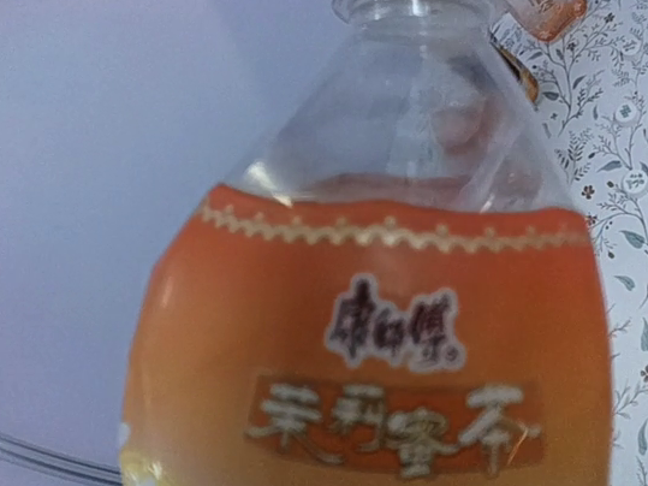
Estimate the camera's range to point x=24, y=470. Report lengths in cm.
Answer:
45.5 cm
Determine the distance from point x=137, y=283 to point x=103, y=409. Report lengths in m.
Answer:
0.218 m
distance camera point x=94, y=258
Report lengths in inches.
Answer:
22.1 in
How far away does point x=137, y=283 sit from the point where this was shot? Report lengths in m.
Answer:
0.593 m
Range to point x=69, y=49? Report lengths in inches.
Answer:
20.5 in
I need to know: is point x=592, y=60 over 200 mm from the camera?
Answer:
Yes
